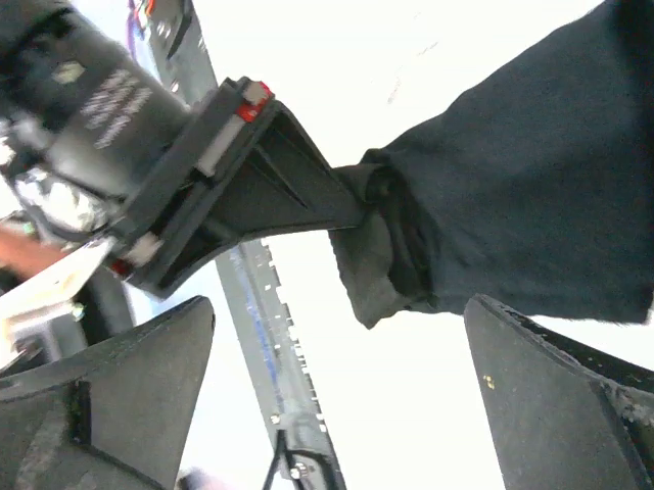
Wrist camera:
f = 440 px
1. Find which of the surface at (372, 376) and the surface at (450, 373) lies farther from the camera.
surface at (372, 376)
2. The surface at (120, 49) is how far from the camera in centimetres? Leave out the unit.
17.1
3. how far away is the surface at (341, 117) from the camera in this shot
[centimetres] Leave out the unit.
27.3
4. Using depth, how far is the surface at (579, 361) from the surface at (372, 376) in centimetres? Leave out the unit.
23.3
